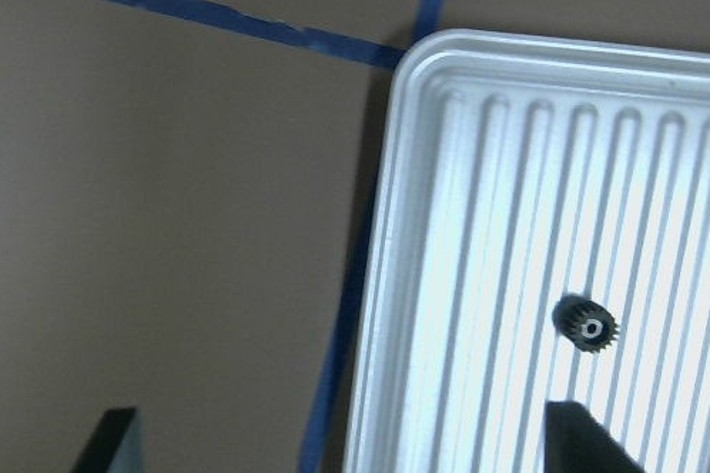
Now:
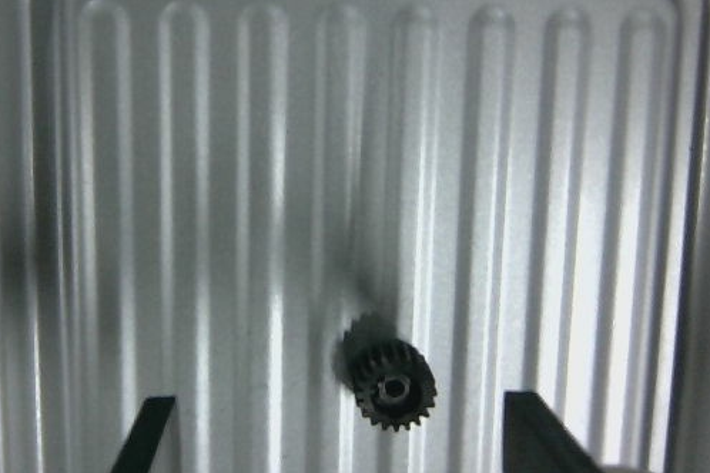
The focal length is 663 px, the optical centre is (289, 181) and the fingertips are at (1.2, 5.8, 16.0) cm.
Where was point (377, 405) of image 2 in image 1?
[582, 336]
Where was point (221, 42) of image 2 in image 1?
[519, 120]
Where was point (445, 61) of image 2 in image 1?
[642, 141]
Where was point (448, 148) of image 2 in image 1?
[637, 191]
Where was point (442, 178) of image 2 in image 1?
[631, 208]
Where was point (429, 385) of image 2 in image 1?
[613, 328]
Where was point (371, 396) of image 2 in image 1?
[579, 331]
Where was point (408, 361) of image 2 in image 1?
[601, 313]
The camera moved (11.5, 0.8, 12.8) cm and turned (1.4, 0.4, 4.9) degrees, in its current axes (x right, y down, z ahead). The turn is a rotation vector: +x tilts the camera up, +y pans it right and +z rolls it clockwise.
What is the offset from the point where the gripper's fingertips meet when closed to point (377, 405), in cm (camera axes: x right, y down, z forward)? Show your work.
In image 1: (582, 336)
Lens distortion: small
With the camera's turn undone = (582, 336) rotated by (-1.4, -0.4, -4.9) degrees = (591, 327)
Disparity in x = 591 − 377 = 214 px
Pixels from centre = 591 − 289 = 302 px
Depth = (focal length × move right − pixels from centre × move ahead) / disparity = (663 × 11.5 − 302 × 12.8) / 214 = (7624.5 − 3865.6) / 214 = 3758.9 / 214 = 17.6 cm
Right of the camera = (x − centre x) × depth / focal length = (377 − 289) × 17.6 / 663 = 2.3 cm
Down from the camera = (y − centre y) × depth / focal length = (405 − 181) × 17.6 / 663 = 5.9 cm
Offset = (right, down, depth) − fingertips = (2.3, 5.9, 17.6) − (1.2, 5.8, 16.0) = (1.1, 0.1, 1.6) cm
Is that point where the fingertips would close? maybe
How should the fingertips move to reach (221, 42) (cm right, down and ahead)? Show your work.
In image 1: (519, 120)
Lens distortion: small
With the camera's turn undone = (519, 120) rotated by (-1.4, -0.4, -4.9) degrees = (508, 117)
Disparity in x = 508 − 221 = 287 px
Pixels from centre = 508 − 289 = 219 px
Depth = (focal length × move right − pixels from centre × move ahead) / disparity = (663 × 11.5 − 219 × 12.8) / 287 = (7624.5 − 2803.2) / 287 = 4821.3 / 287 = 16.8 cm
Right of the camera = (x − centre x) × depth / focal length = (221 − 289) × 16.8 / 663 = -1.7 cm
Down from the camera = (y − centre y) × depth / focal length = (42 − 181) × 16.8 / 663 = -3.5 cm
Offset = (right, down, depth) − fingertips = (-1.7, -3.5, 16.8) − (1.2, 5.8, 16.0) = (-2.9, -9.3, 0.8) cm
Is that point where the fingertips would close? no
